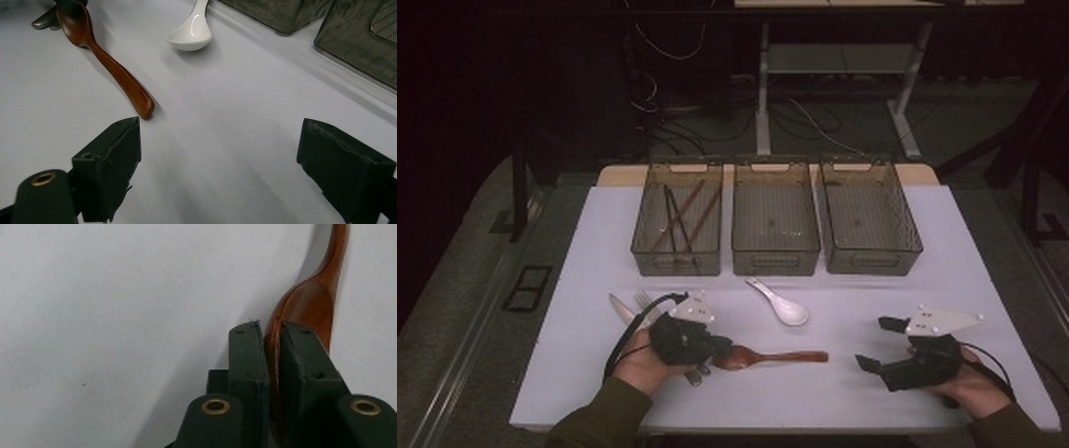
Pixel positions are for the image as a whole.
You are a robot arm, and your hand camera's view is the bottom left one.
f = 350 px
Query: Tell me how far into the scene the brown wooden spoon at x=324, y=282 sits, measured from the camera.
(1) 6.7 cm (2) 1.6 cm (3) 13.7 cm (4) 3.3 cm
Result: 3
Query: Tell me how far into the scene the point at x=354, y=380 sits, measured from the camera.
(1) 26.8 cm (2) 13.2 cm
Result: 2
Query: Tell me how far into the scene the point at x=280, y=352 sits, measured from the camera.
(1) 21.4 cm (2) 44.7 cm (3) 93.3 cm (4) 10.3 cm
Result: 4
